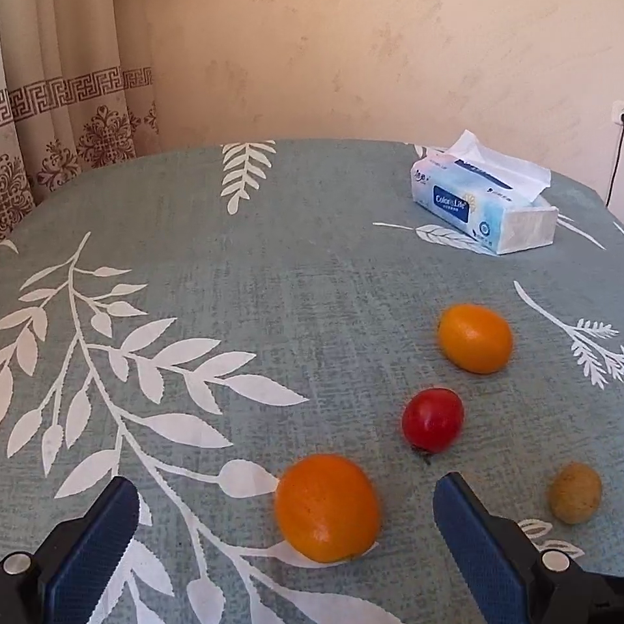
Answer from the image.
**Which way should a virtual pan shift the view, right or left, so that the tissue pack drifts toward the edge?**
Left

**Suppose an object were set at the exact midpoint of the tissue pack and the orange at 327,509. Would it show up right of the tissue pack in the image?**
No

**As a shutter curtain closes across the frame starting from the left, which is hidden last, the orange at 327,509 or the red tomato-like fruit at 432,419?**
The red tomato-like fruit

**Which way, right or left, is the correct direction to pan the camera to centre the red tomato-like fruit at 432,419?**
Right

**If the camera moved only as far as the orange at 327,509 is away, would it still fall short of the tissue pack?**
Yes

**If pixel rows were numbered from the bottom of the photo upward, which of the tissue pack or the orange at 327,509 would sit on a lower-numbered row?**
The orange

